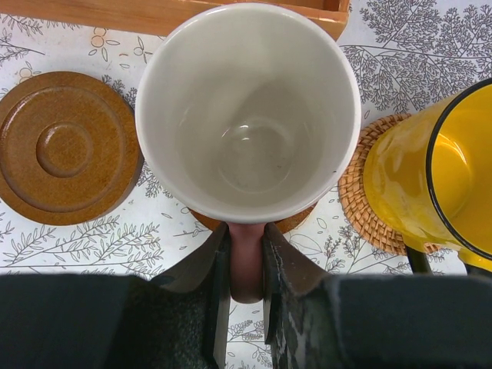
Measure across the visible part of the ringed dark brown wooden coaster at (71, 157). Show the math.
Real span: about 10.7 cm
Opposite edges: (71, 72), (71, 224)
Apparent span = 224 - 72 = 152 px
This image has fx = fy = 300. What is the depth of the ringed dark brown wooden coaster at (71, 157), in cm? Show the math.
Distance from the camera = focal length * real span / apparent span = 300 * 10.7 / 152 = 21.1 cm
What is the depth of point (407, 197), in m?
0.155
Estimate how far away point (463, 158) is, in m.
0.214
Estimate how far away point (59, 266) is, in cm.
21.9
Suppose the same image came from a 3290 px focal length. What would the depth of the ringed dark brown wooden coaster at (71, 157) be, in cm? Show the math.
Distance from the camera = focal length * real span / apparent span = 3290 * 10.7 / 152 = 231.6 cm
